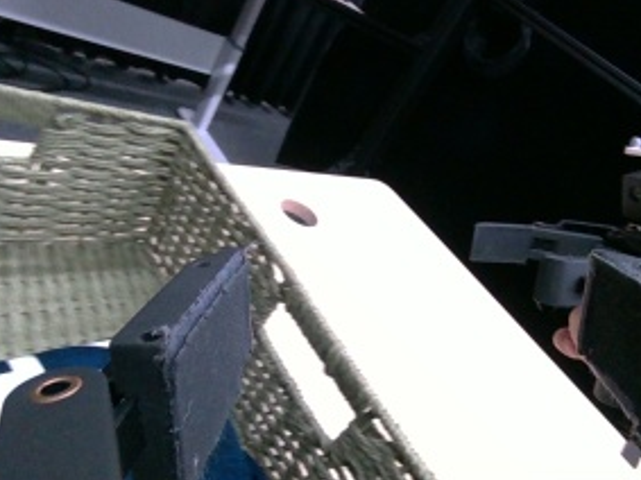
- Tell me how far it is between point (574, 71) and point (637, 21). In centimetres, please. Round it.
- That's roughly 21 cm.
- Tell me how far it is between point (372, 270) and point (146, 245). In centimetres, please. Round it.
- That's roughly 26 cm.
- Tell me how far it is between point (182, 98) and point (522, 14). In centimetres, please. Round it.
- That's roughly 146 cm.
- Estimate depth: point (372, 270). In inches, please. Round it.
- The depth is 23 in.
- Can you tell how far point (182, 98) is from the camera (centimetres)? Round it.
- The depth is 226 cm.
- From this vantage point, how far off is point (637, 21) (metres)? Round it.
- Somewhere near 1.32 m.
